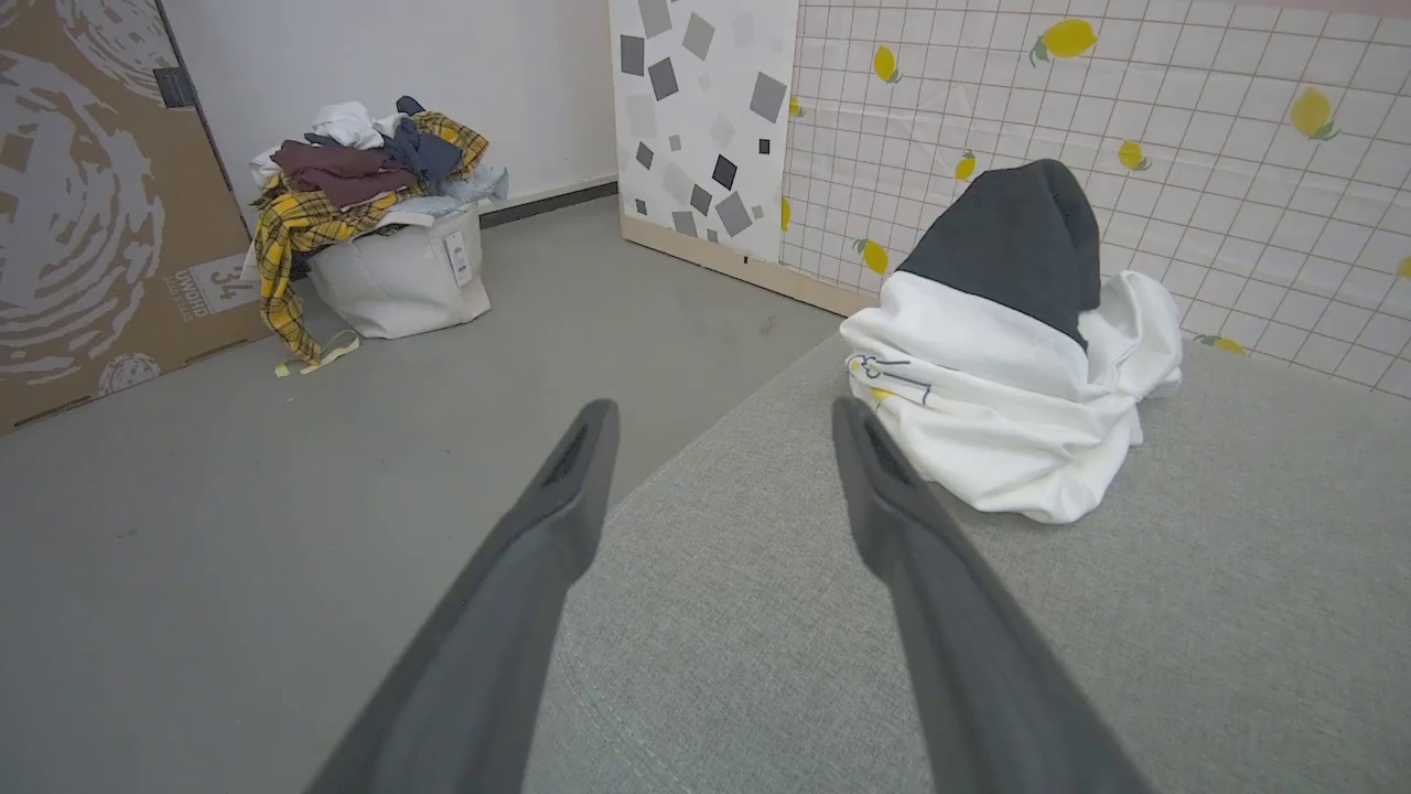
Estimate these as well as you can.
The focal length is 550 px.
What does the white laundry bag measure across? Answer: ~9.0 inches
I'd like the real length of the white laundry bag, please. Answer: ~13.3 inches
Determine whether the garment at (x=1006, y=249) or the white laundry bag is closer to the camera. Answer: the garment
